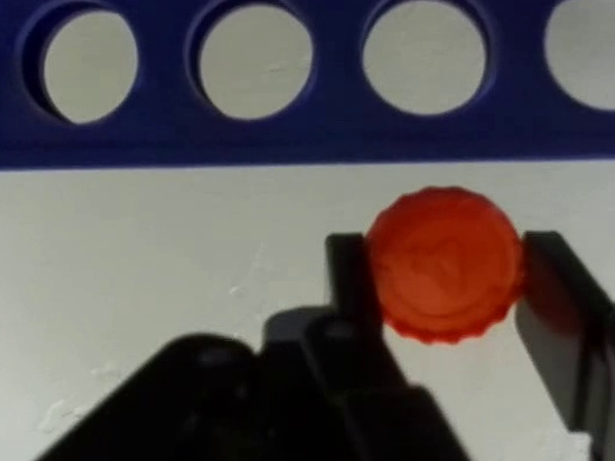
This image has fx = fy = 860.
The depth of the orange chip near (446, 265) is 15.8 cm.
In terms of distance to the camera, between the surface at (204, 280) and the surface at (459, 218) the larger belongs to the surface at (204, 280).
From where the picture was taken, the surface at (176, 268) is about 31.6 cm away.
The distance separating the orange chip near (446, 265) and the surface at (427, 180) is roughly 16.8 cm.
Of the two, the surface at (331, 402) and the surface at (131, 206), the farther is the surface at (131, 206).
